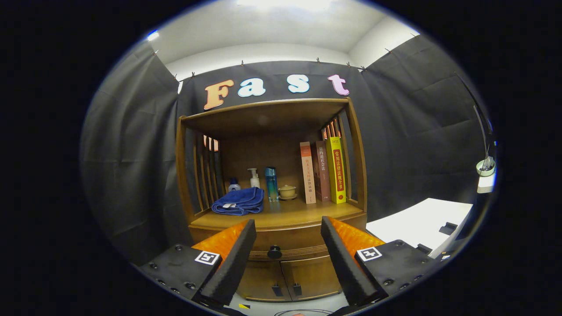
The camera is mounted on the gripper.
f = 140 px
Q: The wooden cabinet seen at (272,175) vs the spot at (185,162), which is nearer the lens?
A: spot at (185,162)
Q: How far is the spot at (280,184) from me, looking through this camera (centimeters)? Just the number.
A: 74.2
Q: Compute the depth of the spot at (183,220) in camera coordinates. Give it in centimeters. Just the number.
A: 86.7
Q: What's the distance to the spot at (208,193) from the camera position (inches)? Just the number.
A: 21.7
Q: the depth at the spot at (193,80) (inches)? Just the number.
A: 49.0
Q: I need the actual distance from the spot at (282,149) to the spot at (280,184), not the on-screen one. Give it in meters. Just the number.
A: 0.210
